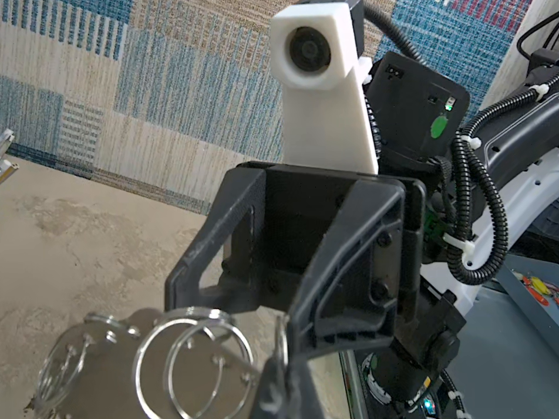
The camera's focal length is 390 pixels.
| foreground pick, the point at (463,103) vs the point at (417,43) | the point at (463,103) |
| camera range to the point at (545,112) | 33.9 cm |
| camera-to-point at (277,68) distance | 17.8 cm |
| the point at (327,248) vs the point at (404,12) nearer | the point at (327,248) |
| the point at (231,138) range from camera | 69.5 cm |
